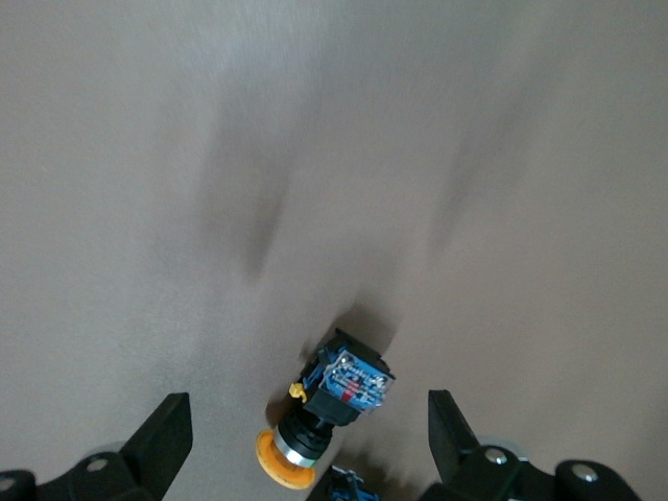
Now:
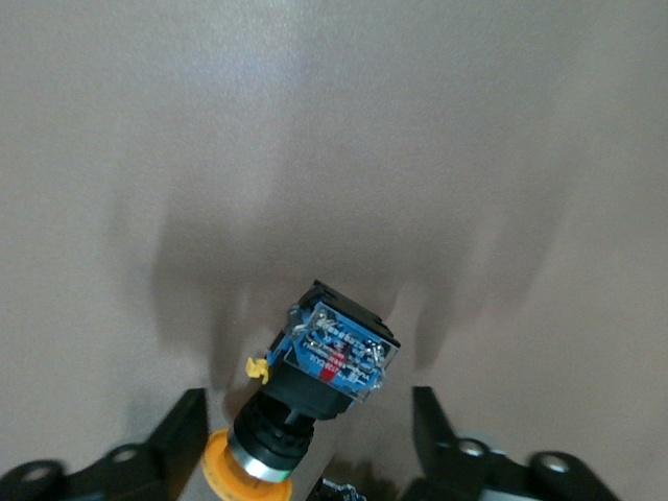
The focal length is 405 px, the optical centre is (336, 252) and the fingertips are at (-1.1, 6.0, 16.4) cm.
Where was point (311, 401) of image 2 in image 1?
[334, 414]
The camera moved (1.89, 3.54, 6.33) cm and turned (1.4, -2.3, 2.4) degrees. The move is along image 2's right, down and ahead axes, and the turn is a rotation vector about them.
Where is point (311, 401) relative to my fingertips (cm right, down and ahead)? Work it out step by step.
Same point in image 1: (334, 414)
Lens distortion: small
Without the rotation = (334, 414) rotated by (-1.4, 2.3, -2.4) degrees = (357, 425)
Disparity in x = 357 - 311 = 46 px
Pixels from centre = 357 - 336 = 21 px
Depth = (focal length * move right - pixels from centre * move ahead) / disparity = (405 * 1.89 - 21 * 6.33) / 46 = (765.45 - 132.93) / 46 = 632.52 / 46 = 13.8 cm
Right of the camera = (x - centre x) * depth / focal length = (311 - 336) * 13.8 / 405 = -0.9 cm
Down from the camera = (y - centre y) * depth / focal length = (401 - 252) * 13.8 / 405 = 5.1 cm
Offset = (right, down, depth) - fingertips = (-0.9, 5.1, 13.8) - (-1.1, 6.0, 16.4) = (0.2, -0.9, -2.6) cm
Is that point where the fingertips would close? maybe
